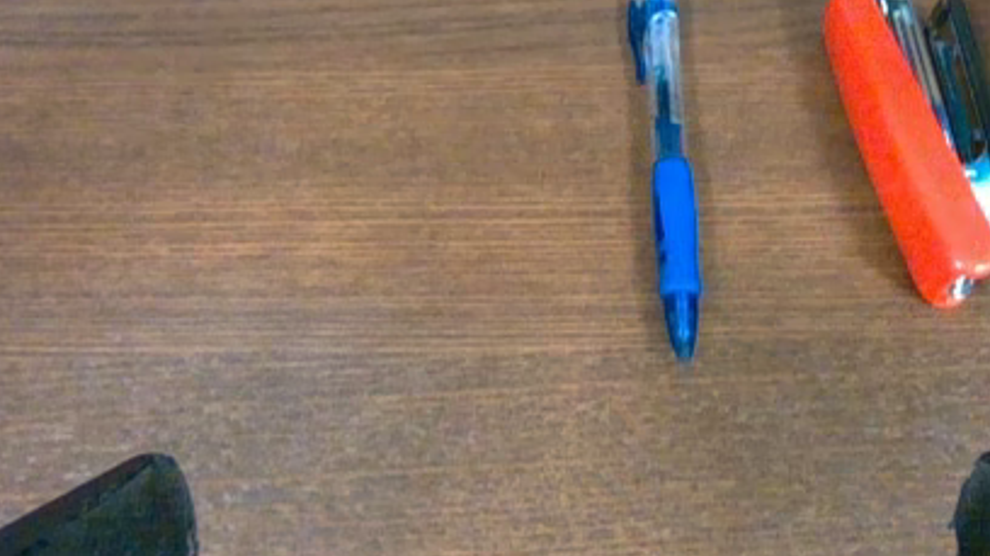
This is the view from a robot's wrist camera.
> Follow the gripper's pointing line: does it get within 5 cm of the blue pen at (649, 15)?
Yes.
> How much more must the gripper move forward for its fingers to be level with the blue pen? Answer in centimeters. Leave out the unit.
18.3
